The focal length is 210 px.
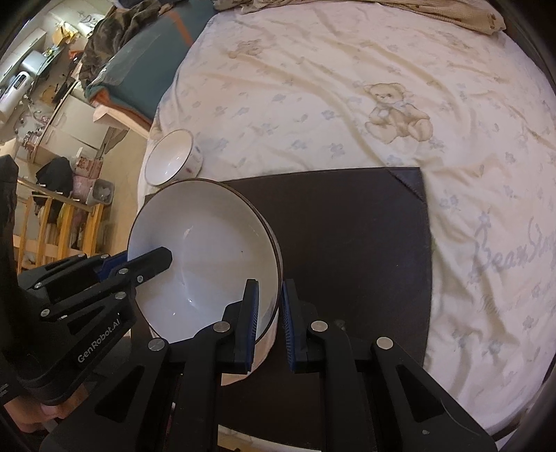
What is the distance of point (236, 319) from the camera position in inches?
3.38

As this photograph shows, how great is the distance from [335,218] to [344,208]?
0.018 metres

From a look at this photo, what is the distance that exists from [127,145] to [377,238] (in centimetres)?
203.4

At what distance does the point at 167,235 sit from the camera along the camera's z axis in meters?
0.154

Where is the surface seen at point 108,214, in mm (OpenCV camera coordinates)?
(-1272, -139, 1344)

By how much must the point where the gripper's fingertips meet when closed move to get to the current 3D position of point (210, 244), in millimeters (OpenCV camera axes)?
(-46, -26, 29)

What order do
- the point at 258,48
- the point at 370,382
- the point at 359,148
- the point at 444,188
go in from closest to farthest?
the point at 370,382
the point at 444,188
the point at 359,148
the point at 258,48

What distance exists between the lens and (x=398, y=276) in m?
0.209

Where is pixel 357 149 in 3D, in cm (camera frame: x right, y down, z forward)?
(12.2, -11.4, 26.4)

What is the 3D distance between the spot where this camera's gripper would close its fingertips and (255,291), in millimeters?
26

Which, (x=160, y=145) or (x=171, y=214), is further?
(x=160, y=145)

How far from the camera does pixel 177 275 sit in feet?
0.533

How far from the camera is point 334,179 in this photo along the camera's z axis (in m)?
0.266

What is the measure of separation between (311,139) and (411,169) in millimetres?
152

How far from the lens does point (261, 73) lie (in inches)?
14.23

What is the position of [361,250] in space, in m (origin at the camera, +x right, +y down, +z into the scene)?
(0.107, 0.022, 0.233)

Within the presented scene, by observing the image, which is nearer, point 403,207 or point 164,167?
point 403,207

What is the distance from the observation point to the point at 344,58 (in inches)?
11.67

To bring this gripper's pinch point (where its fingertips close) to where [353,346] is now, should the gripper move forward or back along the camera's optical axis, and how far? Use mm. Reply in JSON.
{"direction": "back", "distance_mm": 60}

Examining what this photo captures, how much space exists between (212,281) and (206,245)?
2.9 centimetres

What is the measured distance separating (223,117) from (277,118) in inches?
4.65

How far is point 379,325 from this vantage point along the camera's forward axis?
8.01 inches

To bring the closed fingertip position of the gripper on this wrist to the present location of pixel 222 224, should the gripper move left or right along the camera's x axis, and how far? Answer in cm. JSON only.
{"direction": "left", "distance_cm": 3.4}

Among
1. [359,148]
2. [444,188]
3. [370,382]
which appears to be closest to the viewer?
[370,382]

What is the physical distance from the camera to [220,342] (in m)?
0.071

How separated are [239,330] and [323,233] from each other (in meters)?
0.195
